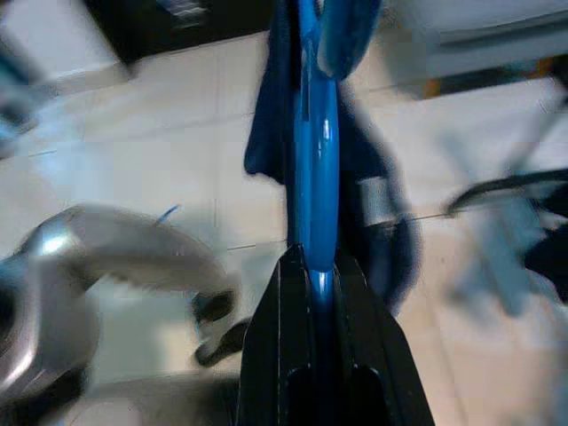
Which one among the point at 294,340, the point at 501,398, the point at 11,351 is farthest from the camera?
the point at 501,398

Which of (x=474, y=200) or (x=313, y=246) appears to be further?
(x=474, y=200)

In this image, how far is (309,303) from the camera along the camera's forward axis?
0.076 metres

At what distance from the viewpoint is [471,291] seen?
0.853 metres

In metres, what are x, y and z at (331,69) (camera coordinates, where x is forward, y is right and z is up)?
(0.076, 0.010, 0.029)

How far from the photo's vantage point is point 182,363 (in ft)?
2.830

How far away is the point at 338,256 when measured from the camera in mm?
89

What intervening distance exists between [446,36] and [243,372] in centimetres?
106.7

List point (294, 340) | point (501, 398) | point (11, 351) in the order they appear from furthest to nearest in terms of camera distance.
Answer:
1. point (501, 398)
2. point (11, 351)
3. point (294, 340)

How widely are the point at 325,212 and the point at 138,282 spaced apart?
44.7 centimetres

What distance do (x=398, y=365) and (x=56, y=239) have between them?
395 millimetres

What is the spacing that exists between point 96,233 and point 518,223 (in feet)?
3.160

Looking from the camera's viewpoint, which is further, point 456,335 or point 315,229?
point 456,335

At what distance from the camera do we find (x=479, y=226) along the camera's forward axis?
925 millimetres

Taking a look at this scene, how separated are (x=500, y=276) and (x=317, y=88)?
95.1 centimetres

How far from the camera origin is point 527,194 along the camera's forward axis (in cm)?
93.6

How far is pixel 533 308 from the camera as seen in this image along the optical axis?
32.38 inches

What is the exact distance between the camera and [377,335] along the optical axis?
0.072 m

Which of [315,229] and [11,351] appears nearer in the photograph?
[315,229]

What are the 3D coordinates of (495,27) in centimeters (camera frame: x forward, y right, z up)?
(93.1, 55.0, 47.4)

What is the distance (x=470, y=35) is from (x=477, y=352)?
79.6 cm

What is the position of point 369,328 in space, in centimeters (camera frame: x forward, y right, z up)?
(7.3, 1.7, -2.5)

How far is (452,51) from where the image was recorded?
39.06 inches
